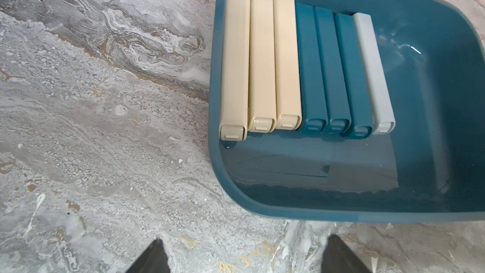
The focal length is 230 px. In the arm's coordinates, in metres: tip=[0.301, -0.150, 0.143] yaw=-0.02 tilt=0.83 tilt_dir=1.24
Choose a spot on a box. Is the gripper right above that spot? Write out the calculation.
Box: at (423, 117)
Spot straight below the gripper: (201, 216)
Offset right in the image ≈ 0.297 m
Offset up in the image ≈ 0.112 m
Image right, in the arm's axes = (cos(yaw), sin(yaw)) = (cos(-0.02), sin(-0.02)) = (1.000, -0.020)
Image up, in the arm's axes = (-sin(yaw), cos(yaw)) = (0.020, 1.000)
Move = offset right · image right + offset up · image up = 0.297 · (1.000, -0.020) + 0.112 · (0.020, 1.000) = (0.299, 0.106) m
New position = tip + move = (0.301, -0.150) + (0.299, 0.106) = (0.600, -0.044) m
Distance to move = √(0.299² + 0.106²) = 0.317 m
Lined up (within 0.02 m)? 0.317 ≥ 0.02, so no
